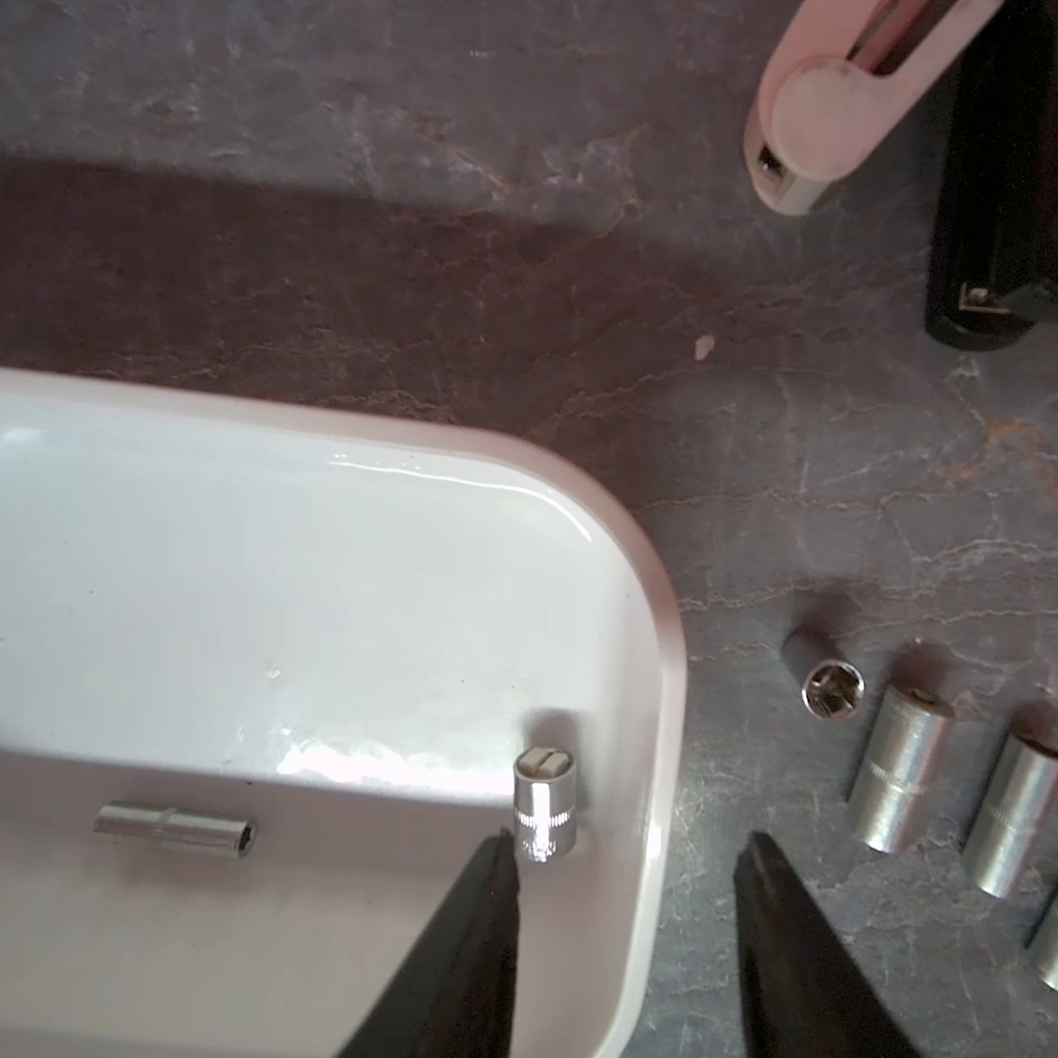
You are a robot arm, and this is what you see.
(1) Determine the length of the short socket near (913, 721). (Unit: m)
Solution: I'd say 0.048 m.
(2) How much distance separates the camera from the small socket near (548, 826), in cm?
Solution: About 19.4 cm from the camera.
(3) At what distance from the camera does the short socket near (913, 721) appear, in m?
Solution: Around 0.184 m.
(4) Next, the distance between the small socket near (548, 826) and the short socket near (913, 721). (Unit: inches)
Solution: The distance is about 4.6 in.
